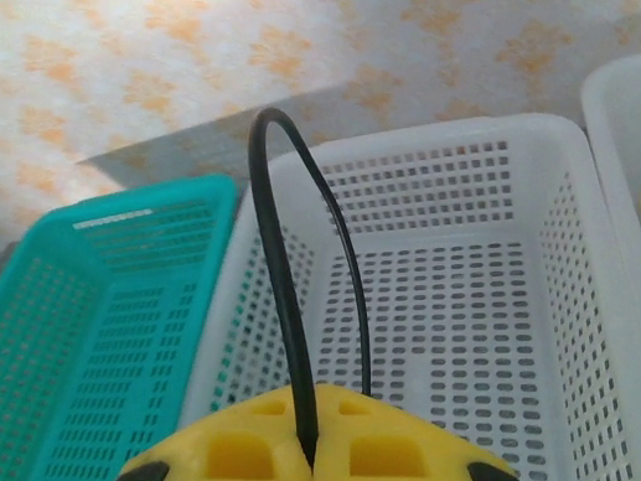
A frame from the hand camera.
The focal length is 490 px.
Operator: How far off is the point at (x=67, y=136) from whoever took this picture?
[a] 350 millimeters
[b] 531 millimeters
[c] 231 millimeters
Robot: b
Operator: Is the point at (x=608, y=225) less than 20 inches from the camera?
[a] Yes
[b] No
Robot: a
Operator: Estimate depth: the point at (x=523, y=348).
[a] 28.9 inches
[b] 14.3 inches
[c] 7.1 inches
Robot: b
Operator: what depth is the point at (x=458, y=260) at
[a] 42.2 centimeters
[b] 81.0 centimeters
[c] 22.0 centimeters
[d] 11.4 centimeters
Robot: a
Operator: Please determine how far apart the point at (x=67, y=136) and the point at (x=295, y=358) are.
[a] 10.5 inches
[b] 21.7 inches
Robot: b
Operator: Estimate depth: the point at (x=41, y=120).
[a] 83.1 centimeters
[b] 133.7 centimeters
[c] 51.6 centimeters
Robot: c
